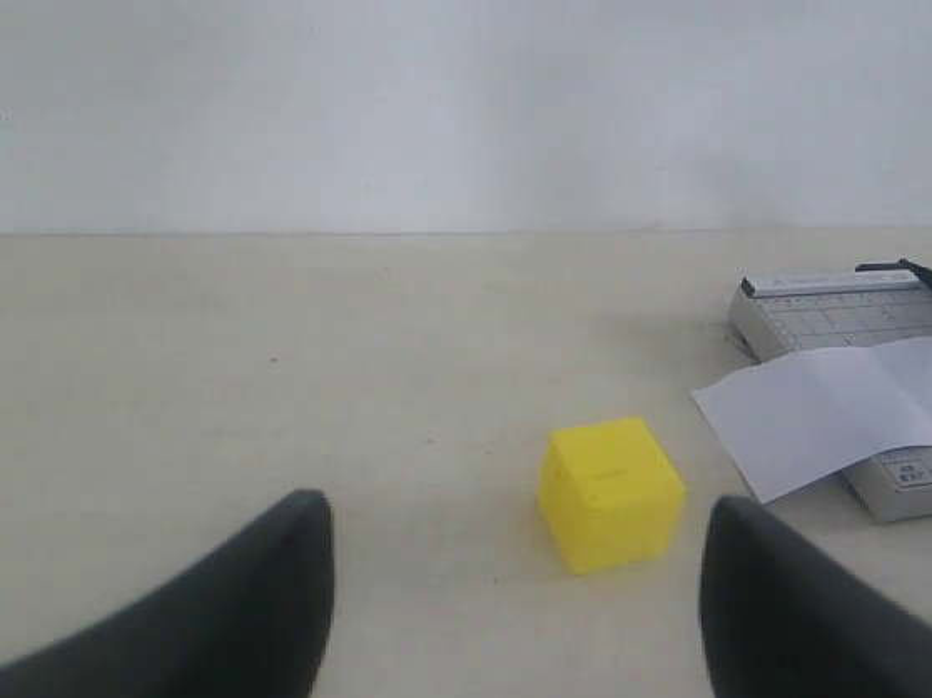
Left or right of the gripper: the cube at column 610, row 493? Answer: Right
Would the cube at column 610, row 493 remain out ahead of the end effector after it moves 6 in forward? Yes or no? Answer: Yes
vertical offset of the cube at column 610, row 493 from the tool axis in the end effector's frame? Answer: 6.0 in down
